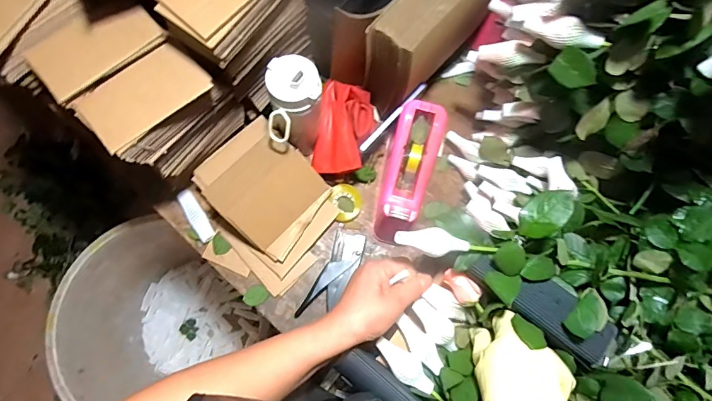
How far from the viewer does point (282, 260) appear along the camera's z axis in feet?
2.034

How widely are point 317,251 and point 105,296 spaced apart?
0.868m

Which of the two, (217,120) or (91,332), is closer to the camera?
(217,120)

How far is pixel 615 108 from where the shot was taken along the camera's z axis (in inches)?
19.02

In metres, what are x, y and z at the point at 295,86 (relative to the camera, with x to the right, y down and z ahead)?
(-0.077, -0.146, 0.517)

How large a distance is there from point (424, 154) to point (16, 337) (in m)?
1.591

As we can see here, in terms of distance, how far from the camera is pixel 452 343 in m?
0.488

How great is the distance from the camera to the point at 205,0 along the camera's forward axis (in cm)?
46.5

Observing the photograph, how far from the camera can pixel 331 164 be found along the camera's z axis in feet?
2.007

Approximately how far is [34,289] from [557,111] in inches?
65.90

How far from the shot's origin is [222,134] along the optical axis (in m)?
0.613

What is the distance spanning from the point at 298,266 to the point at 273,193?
0.122 meters

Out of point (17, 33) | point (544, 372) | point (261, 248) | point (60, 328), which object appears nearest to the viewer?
point (544, 372)

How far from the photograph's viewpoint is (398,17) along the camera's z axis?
0.515 meters

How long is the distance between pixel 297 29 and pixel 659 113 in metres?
0.467

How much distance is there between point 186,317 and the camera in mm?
1318

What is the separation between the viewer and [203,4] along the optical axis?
465 millimetres

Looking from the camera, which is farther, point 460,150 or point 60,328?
point 60,328

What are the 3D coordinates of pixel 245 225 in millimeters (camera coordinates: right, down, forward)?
(-164, 37, 598)

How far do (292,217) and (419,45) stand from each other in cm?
30.5

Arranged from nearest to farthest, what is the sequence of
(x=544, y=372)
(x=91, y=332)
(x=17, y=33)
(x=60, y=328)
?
(x=544, y=372), (x=17, y=33), (x=60, y=328), (x=91, y=332)

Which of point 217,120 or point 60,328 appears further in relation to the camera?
point 60,328

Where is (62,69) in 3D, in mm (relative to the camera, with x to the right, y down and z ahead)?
(-361, -162, 498)
